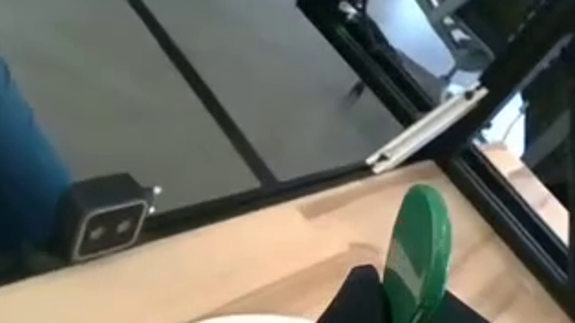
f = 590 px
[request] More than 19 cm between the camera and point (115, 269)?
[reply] Yes.
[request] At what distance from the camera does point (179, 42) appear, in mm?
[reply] 2114 mm.
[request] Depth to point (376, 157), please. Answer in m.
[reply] 0.621 m.
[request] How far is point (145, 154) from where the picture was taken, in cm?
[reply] 166.5 cm.
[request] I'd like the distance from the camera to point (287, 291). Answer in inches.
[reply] 17.6 in.
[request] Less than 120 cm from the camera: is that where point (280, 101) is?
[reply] No.
